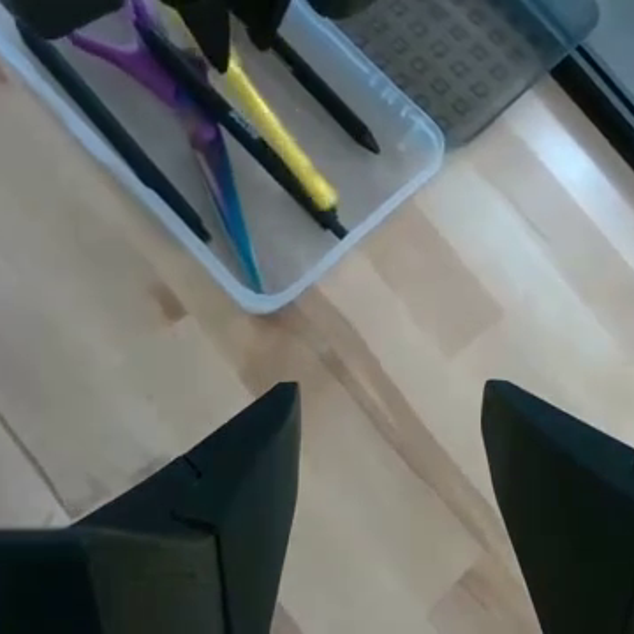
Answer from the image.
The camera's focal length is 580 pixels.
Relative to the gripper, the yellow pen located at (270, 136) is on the left.
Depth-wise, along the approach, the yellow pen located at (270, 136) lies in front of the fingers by 20.0 cm.
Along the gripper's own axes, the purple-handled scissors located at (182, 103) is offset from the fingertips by 9.6 cm left, 5.5 cm up and 20.7 cm forward.
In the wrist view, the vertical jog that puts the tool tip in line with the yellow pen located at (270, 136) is 4.0 cm up.
